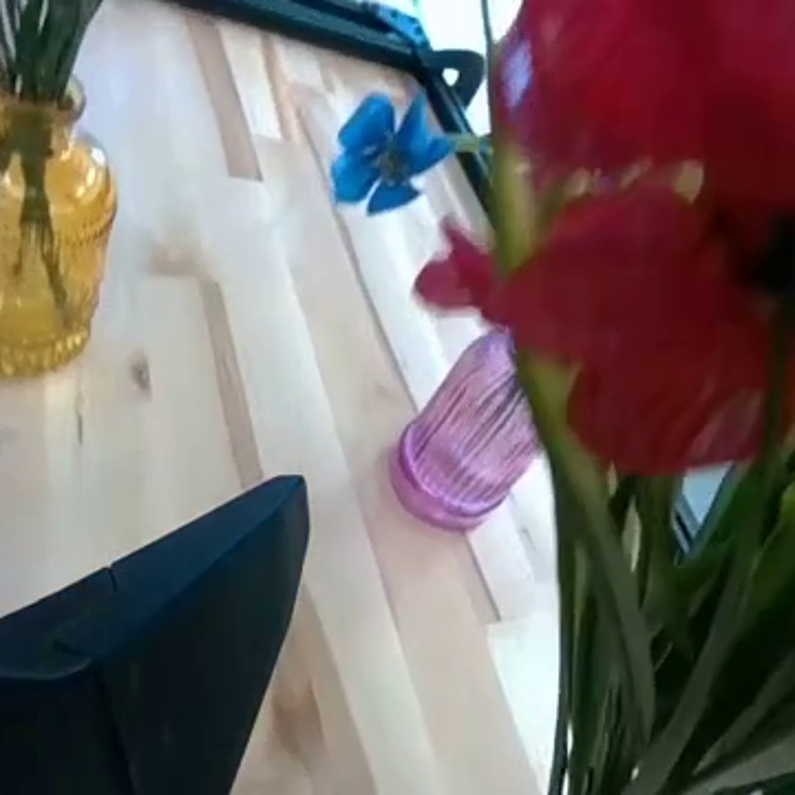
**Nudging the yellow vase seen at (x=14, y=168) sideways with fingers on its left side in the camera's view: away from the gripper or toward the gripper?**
toward the gripper

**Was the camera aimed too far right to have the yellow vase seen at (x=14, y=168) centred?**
yes

